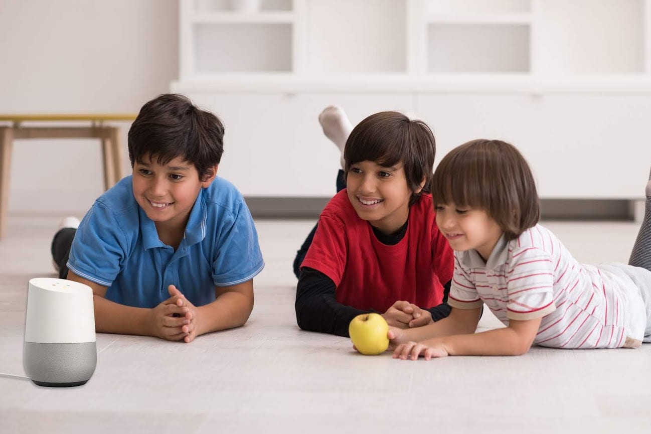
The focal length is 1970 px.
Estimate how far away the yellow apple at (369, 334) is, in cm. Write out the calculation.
Endpoints: (369, 313), (369, 355)
Real span: about 7.2 cm
Span in the image = 355 - 313 = 42 px
Depth = focal length * real span / span in the image = 1970 * 7.2 / 42 = 337.7 cm
